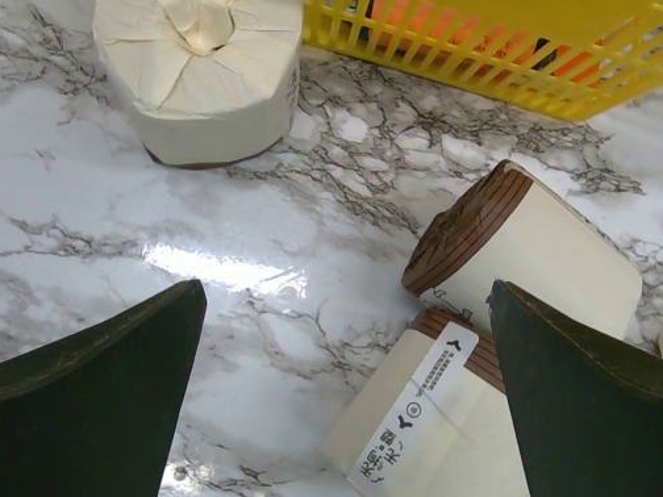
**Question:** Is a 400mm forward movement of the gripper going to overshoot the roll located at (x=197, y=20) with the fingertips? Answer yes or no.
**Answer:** Yes

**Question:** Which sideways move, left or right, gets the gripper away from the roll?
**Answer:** Right

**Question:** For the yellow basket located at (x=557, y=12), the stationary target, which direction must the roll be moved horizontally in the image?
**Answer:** Right

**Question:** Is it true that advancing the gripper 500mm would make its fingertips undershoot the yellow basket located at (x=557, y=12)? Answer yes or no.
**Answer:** No

